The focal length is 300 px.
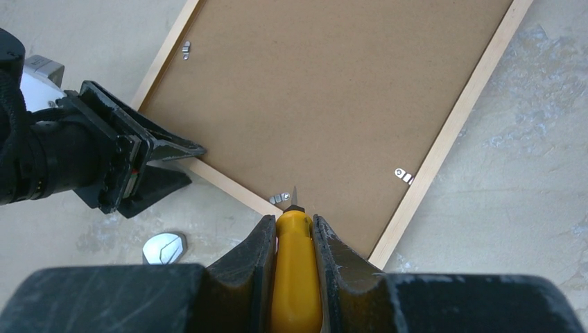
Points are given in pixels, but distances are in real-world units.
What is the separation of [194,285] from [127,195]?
0.269 meters

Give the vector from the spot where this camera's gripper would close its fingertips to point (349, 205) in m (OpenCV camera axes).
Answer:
(0.052, 0.009, 0.151)

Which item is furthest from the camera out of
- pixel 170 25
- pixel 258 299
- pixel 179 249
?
pixel 170 25

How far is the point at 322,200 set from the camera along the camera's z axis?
30.6 centimetres

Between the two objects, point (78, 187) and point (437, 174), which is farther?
point (437, 174)

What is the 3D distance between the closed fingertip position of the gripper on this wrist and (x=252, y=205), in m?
0.180

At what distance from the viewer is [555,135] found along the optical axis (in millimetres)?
270

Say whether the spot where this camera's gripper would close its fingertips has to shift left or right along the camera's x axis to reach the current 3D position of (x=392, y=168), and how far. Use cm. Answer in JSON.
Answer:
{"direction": "right", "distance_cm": 9.2}

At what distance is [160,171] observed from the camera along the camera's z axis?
32.2 cm

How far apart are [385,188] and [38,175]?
0.279 metres

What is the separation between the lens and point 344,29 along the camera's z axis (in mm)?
316

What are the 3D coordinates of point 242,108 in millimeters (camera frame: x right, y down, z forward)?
(-63, -68, 332)

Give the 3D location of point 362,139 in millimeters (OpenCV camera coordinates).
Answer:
(63, -31, 300)

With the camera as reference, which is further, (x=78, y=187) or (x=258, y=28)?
(x=258, y=28)

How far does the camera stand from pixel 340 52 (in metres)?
0.314

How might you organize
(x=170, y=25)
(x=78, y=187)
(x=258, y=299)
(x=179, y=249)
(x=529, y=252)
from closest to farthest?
(x=258, y=299), (x=78, y=187), (x=529, y=252), (x=179, y=249), (x=170, y=25)

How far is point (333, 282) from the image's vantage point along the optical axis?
0.071 m

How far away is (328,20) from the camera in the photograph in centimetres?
32.1

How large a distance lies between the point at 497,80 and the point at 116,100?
1.180 feet

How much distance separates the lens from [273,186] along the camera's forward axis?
316 millimetres

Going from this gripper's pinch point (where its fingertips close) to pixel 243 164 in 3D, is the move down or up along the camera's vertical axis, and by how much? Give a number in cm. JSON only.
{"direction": "up", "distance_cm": 3.3}

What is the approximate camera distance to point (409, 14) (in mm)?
303

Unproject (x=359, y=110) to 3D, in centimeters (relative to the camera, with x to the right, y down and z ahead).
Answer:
(6.0, -6.0, 30.3)

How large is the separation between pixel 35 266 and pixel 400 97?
0.488m

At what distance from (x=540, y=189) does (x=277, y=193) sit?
246 mm

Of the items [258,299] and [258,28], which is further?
[258,28]

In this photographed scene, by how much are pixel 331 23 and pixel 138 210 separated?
10.79 inches
